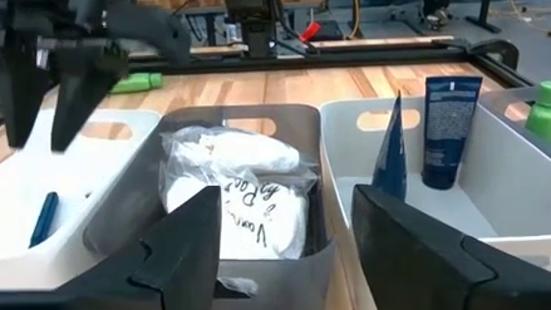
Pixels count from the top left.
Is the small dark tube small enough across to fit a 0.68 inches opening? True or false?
False
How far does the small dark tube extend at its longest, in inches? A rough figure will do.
The longest side of the small dark tube is approximately 4 inches.
